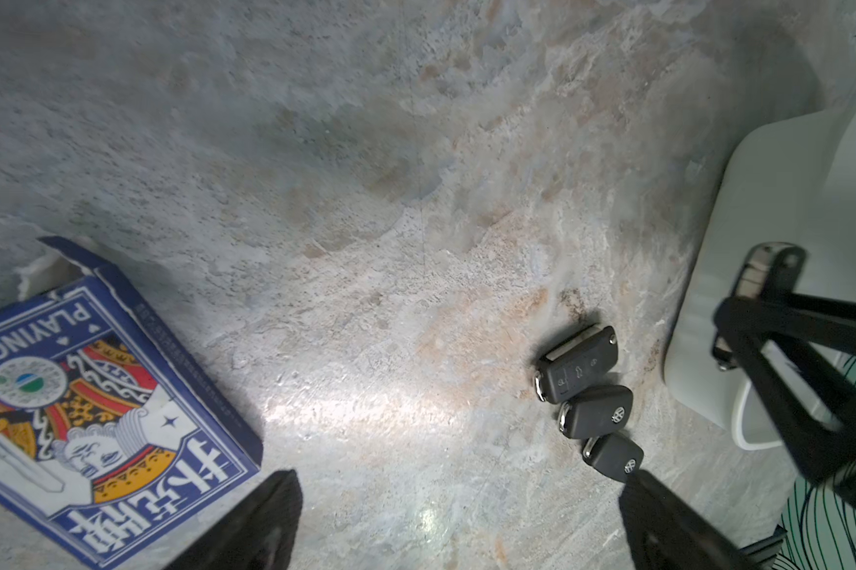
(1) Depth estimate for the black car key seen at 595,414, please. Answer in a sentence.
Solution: The picture puts the black car key seen at 595,414 at a depth of 0.233 m.
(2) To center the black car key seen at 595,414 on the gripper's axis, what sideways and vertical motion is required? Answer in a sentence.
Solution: In the end effector's frame, pointing the fingers straight at the black car key seen at 595,414 calls for a shift of 0.097 m to the right and 0.086 m down.
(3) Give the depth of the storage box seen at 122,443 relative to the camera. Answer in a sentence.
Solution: From the lens, the storage box seen at 122,443 is about 0.111 m away.
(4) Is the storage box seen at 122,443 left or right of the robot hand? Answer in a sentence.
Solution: Aligning the TCP with the storage box seen at 122,443 requires a shift to the left.
